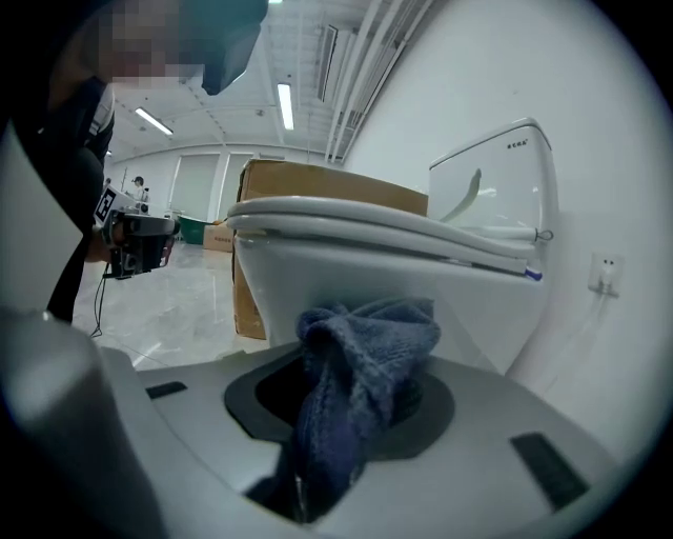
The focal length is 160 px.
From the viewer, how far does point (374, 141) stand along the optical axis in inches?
62.57

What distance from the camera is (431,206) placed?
17.53 inches

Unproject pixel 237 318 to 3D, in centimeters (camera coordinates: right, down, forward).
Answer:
(-39.6, 20.3, 52.9)

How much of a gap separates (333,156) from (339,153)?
177mm

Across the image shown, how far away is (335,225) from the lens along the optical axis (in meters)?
0.100

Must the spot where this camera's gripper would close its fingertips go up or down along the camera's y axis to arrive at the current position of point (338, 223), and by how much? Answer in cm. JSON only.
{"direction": "up", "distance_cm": 8.0}

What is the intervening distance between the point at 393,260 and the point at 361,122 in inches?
120.27

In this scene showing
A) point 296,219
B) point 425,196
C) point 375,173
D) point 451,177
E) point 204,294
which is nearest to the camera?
point 296,219

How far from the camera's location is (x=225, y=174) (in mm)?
3369

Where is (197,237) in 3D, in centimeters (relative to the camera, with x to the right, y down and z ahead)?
(-347.9, -67.5, 305.6)

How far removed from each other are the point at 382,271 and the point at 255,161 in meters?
0.574

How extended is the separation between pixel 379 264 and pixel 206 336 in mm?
706

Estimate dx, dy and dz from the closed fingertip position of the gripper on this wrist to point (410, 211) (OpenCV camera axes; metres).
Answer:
(0.277, -0.262, 0.463)

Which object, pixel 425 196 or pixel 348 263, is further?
pixel 425 196

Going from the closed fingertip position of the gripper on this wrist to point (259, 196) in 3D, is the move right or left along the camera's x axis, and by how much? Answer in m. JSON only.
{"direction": "left", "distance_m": 0.262}

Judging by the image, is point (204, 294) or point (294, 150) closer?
point (204, 294)

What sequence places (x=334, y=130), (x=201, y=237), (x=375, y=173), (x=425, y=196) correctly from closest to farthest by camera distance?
(x=425, y=196), (x=375, y=173), (x=334, y=130), (x=201, y=237)

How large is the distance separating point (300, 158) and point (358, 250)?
454.0 centimetres

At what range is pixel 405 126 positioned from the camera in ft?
3.119

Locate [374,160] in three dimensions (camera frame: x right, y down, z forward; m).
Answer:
(0.377, -1.160, 1.560)

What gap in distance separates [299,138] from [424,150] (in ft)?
12.245

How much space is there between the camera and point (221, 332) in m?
0.523

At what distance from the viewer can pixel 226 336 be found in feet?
1.665

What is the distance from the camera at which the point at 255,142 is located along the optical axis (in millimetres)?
3131

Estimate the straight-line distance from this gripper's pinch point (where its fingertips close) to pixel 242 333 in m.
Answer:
0.612

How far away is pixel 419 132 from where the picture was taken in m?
0.796

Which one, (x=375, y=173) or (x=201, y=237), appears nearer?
(x=375, y=173)
